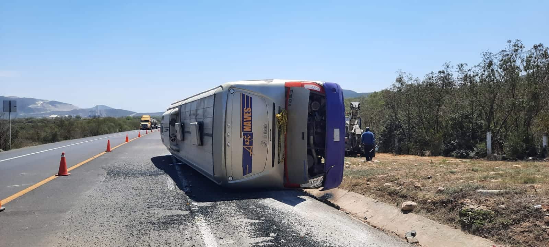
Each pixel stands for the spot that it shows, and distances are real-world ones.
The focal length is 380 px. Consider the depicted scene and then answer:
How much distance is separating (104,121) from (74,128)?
1978 cm

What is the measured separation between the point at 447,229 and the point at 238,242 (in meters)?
3.14

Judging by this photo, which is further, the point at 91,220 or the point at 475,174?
the point at 475,174

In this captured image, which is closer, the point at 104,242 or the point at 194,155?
the point at 104,242

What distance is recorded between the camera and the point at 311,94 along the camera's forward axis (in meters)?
8.52

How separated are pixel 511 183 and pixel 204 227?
19.2 ft

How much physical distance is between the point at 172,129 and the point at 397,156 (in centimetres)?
1322

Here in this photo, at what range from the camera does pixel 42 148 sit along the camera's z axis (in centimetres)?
2292

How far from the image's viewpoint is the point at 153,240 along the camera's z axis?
16.6ft

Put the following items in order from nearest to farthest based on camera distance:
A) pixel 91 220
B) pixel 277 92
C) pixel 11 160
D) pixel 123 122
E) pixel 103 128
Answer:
pixel 91 220, pixel 277 92, pixel 11 160, pixel 103 128, pixel 123 122

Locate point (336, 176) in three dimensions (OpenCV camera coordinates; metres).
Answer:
(1.36, 1.16, 8.30)

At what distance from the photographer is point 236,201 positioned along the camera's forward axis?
746cm

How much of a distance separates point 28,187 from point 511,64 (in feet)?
71.1

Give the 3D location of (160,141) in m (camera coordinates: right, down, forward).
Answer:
(-8.31, 1.34, 27.86)

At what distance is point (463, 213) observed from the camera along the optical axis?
5.82 meters

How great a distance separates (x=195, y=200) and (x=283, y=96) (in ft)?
9.13

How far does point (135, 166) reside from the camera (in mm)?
13117

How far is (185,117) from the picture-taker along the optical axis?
37.9 feet

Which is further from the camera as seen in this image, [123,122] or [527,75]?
[123,122]

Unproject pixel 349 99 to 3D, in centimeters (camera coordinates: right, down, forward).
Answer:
(1429, -457, 7300)

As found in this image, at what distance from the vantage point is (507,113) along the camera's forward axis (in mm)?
19859

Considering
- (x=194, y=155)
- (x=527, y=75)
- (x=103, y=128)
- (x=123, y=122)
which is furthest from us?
(x=123, y=122)

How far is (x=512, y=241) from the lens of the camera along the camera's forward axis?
16.0 feet
